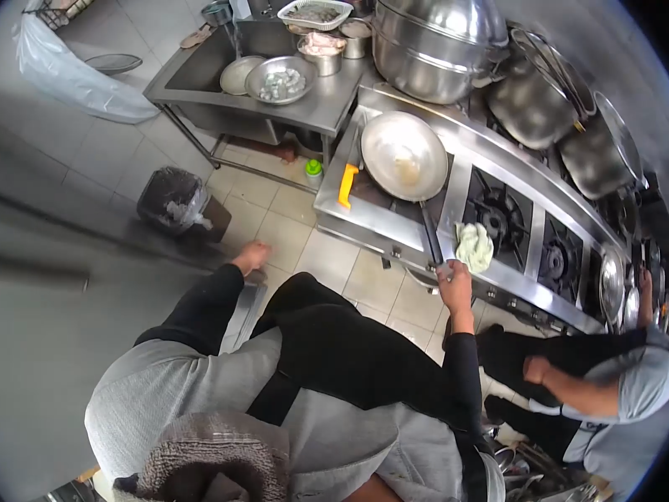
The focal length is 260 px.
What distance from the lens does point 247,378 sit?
0.174 m

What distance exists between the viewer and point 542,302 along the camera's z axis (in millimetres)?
739

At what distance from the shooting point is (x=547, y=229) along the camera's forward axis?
0.752 m

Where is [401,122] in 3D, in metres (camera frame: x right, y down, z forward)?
(0.212, -0.393, 0.701)

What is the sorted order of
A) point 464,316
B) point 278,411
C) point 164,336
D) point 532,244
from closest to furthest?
point 278,411 → point 164,336 → point 464,316 → point 532,244

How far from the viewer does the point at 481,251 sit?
68.5cm

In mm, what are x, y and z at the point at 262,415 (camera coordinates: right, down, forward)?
(-49, 117, 149)

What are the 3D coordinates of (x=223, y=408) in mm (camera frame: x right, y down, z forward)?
(-74, 107, 139)

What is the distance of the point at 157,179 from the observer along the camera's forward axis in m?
1.059

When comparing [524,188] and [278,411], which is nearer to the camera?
[278,411]

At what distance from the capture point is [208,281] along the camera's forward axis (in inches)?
16.73

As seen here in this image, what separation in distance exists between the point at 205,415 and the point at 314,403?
0.103 metres

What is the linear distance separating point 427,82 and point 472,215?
459 mm

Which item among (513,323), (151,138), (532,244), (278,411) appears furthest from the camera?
(513,323)

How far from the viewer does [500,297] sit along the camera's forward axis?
2.796 feet

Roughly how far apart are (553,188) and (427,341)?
42.06 inches

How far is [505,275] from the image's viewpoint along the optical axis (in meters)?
0.740

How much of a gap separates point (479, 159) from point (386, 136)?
1.263 ft

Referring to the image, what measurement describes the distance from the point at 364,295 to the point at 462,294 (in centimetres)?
96.6

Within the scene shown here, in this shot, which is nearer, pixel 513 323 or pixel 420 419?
pixel 420 419

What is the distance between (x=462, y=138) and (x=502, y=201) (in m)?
0.271

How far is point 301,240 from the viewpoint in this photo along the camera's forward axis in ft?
4.933

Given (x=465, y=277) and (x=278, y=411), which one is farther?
(x=465, y=277)
